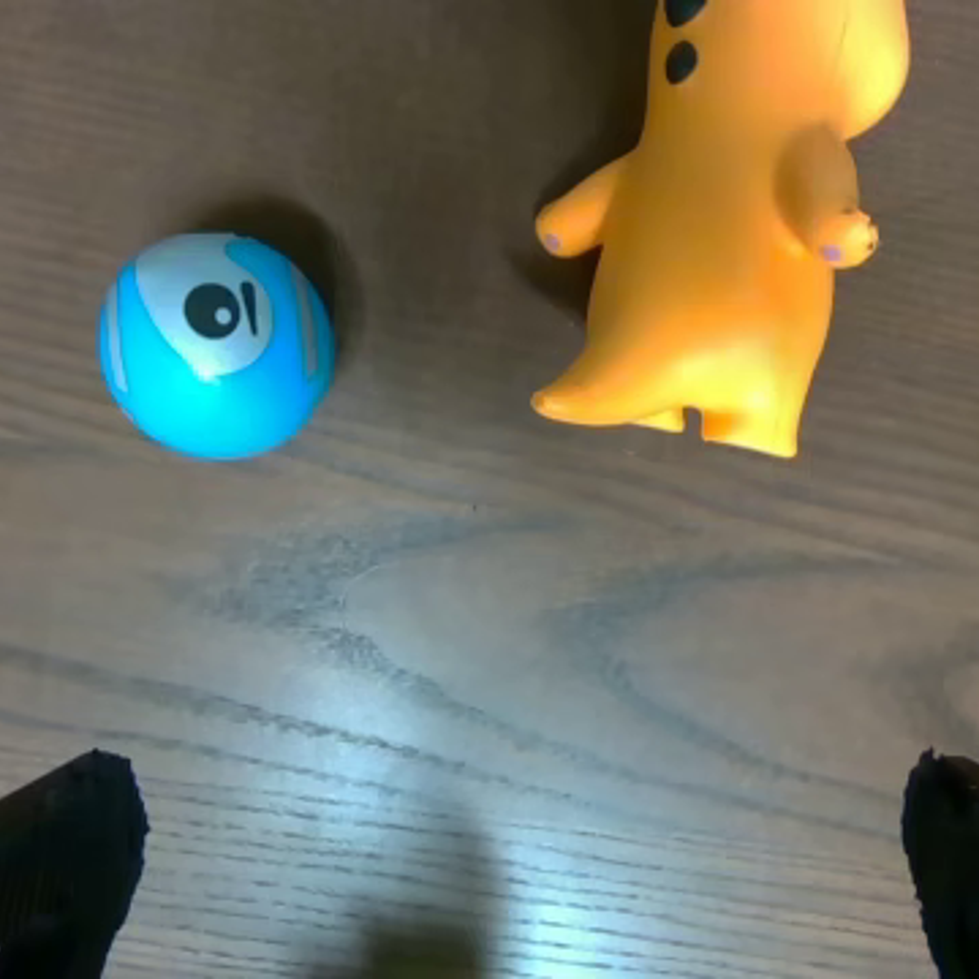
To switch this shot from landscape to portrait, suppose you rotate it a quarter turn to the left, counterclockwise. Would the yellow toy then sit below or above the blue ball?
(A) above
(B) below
A
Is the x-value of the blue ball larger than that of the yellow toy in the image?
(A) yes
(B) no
B
